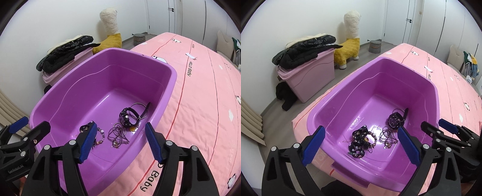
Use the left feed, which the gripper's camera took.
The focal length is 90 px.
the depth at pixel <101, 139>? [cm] 29.7 centimetres
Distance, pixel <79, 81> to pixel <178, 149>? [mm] 292 millimetres
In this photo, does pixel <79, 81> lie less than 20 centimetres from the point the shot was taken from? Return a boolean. false
